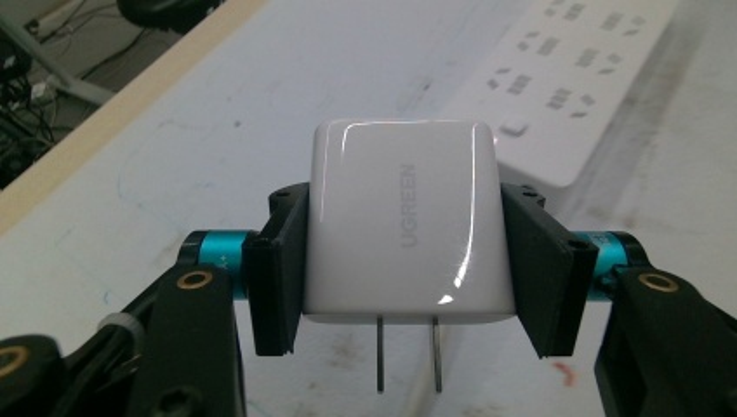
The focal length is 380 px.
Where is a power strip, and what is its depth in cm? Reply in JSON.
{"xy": [574, 87], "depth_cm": 22.7}
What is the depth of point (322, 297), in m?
0.09
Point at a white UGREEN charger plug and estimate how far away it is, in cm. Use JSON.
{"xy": [404, 221], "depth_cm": 9.4}
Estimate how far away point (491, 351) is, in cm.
18.6
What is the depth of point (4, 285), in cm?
24.9
